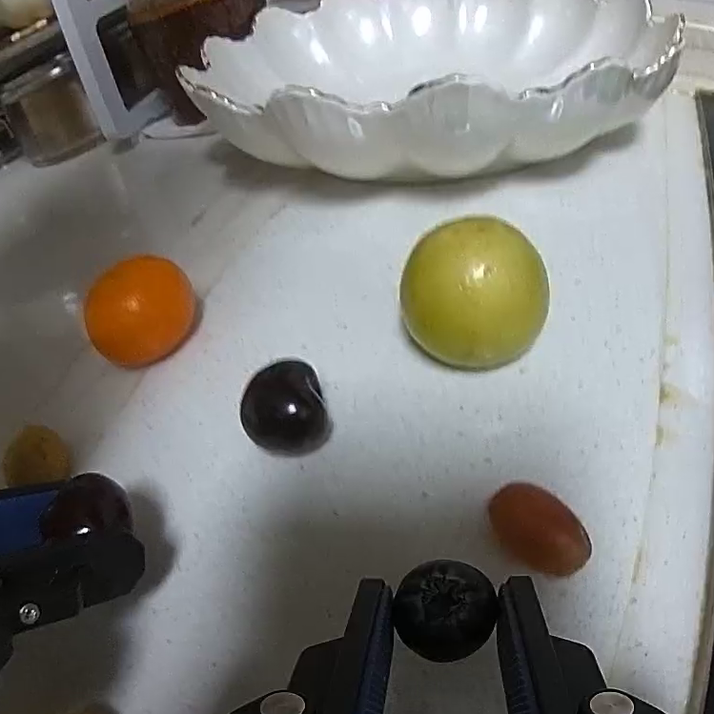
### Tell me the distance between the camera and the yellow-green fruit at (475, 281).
It's 6.5 in away.

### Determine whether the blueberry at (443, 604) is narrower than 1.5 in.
Yes

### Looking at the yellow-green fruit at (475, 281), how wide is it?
That'd be about 1.8 in.

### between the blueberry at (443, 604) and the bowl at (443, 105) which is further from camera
The bowl is farther.

